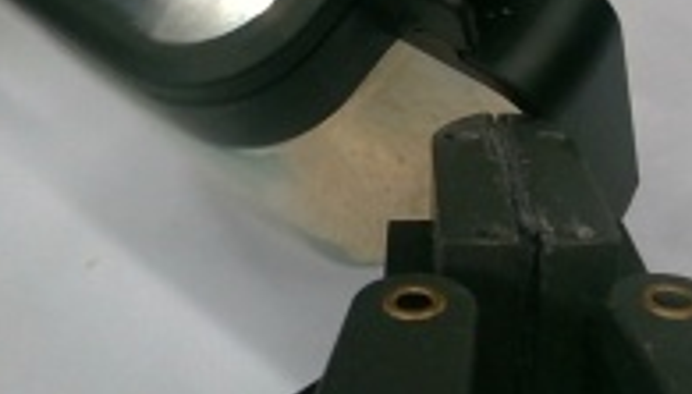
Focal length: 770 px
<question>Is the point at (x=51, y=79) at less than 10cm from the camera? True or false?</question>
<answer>False</answer>
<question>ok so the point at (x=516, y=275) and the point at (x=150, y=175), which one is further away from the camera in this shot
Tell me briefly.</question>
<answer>Farther: the point at (x=150, y=175)</answer>
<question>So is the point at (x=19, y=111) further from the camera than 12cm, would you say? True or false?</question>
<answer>True</answer>
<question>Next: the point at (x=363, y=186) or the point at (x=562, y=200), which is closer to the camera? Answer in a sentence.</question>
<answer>It looks like the point at (x=562, y=200) is nearer.</answer>
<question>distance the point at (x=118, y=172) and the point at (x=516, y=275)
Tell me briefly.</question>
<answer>About 14.5cm apart.</answer>
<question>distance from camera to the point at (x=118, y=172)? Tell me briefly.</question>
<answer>Maybe 20.0cm.</answer>
